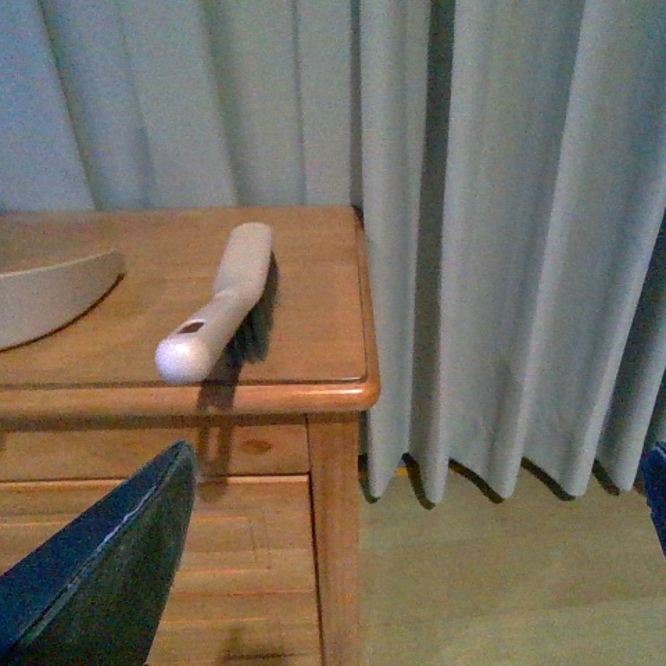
In the pointing direction, the distance still to close between the jaws and the brush at (236, 318) is 21 cm.
Seen from the wrist camera, the brush at (236, 318) is offset from the fingertips by 9 cm left.
